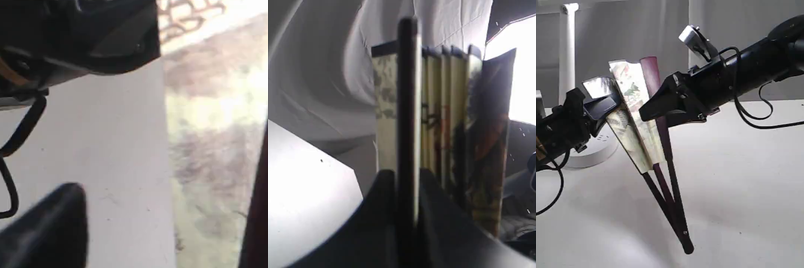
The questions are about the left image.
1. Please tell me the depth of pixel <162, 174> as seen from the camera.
0.389 m
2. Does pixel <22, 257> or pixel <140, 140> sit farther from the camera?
pixel <140, 140>
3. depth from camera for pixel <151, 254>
0.373 m
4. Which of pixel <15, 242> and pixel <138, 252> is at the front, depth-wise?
pixel <15, 242>
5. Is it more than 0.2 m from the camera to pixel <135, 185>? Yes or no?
yes
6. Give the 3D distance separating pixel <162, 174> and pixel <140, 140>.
0.048 m
